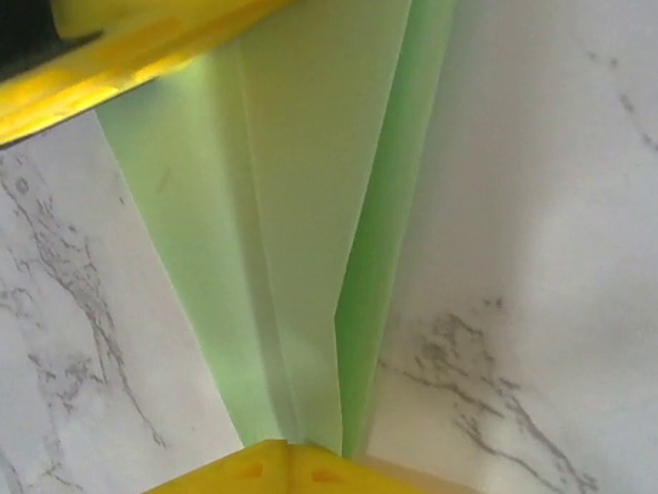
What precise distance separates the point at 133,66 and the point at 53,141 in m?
0.066

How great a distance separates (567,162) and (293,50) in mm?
40

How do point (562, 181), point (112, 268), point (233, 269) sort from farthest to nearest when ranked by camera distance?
point (112, 268) > point (233, 269) > point (562, 181)

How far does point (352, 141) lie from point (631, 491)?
0.181 feet

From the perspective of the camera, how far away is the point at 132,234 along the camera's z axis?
112mm

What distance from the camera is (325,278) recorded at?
85 mm

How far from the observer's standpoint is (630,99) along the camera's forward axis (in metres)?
0.063

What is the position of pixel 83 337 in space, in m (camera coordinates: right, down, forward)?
(-0.056, 0.021, 0.125)

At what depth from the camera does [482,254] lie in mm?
74

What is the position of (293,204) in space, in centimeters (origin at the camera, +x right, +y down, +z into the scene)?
(-0.5, -0.7, 8.6)

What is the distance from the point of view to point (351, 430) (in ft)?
0.283

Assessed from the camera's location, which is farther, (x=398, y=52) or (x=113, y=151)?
(x=113, y=151)

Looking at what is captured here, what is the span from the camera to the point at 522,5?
6.8 centimetres

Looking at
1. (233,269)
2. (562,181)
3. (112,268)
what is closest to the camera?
(562,181)

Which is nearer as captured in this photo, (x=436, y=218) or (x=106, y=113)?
(x=436, y=218)

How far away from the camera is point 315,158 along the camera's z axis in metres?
0.083

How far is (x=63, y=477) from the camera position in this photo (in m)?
0.137

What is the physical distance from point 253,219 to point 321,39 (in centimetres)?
3.0

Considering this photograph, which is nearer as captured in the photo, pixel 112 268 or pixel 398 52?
pixel 398 52

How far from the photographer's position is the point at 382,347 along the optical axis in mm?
83

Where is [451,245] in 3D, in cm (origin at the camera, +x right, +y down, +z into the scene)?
(1.6, 0.0, 7.6)

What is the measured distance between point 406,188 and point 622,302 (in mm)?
29
